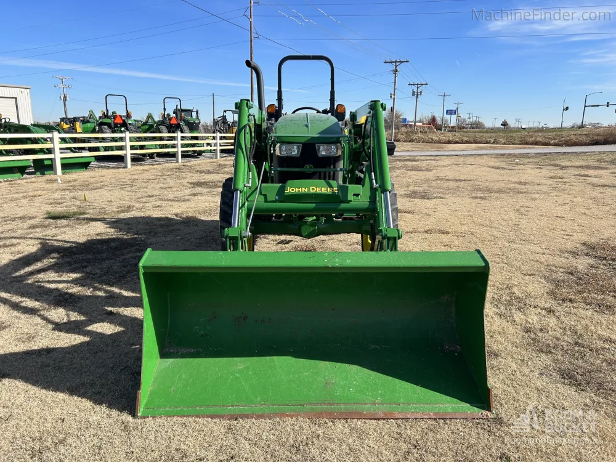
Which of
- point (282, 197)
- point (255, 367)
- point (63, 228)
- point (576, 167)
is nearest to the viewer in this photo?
point (255, 367)

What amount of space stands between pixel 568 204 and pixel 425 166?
8.31 metres

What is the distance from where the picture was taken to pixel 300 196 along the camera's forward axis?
3.77 m

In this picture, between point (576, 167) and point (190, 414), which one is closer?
point (190, 414)

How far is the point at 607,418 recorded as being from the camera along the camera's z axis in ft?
7.54

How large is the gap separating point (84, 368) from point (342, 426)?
5.29 feet

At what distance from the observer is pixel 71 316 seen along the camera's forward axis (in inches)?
134

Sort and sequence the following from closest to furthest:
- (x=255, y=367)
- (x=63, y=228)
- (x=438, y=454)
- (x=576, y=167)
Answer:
(x=438, y=454) → (x=255, y=367) → (x=63, y=228) → (x=576, y=167)

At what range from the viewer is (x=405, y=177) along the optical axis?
12875mm

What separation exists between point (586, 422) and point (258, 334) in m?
1.82

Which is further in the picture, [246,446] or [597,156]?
[597,156]

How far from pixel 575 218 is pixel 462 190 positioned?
3.44m

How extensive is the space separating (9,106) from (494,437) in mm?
40936

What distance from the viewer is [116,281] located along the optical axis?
4.17 meters

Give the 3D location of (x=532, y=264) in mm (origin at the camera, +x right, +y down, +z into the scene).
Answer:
(2350, 351, 4684)

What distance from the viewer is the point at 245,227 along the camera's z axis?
11.8ft

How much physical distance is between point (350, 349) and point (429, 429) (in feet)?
2.04

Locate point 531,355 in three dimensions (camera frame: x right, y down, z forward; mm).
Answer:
(1456, 810, 2918)

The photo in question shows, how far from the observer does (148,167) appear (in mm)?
14602

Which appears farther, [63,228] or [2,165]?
[2,165]

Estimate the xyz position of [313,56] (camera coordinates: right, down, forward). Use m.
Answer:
(0.06, -1.95, 5.00)

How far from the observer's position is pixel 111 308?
3.54 metres

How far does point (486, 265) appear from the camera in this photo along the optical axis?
2.35 m
